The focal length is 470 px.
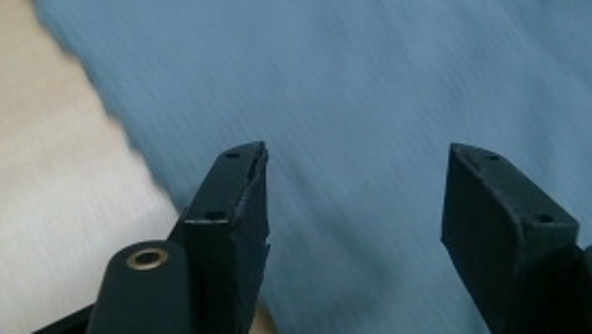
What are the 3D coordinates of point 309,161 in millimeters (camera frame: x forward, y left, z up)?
(133, -4, 2)

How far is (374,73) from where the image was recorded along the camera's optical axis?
147 mm

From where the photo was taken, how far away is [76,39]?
5.75 inches

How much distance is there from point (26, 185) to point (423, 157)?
4.35 inches

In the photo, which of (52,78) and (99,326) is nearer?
(99,326)

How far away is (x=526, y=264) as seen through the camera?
2.62 inches

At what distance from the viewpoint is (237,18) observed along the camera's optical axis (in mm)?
153

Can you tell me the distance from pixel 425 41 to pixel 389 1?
21 millimetres

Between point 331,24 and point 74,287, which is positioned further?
point 331,24

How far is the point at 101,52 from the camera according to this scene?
0.145 m

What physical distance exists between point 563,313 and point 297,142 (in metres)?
0.084

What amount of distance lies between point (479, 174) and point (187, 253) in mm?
51

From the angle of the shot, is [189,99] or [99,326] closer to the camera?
[99,326]

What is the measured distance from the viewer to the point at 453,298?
0.392ft

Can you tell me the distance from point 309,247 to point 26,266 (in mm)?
71

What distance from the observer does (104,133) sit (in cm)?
13.4

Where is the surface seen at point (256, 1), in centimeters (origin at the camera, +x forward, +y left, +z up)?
(15.7, 1.3, 5.7)

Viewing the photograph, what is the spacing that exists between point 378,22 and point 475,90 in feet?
0.131

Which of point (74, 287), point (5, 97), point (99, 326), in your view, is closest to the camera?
point (99, 326)

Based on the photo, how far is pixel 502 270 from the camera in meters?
0.071

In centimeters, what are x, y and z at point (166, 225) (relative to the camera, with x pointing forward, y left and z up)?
(12.3, 3.4, -1.5)

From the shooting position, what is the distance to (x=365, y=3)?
16.0 centimetres

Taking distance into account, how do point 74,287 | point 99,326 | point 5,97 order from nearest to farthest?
point 99,326
point 74,287
point 5,97
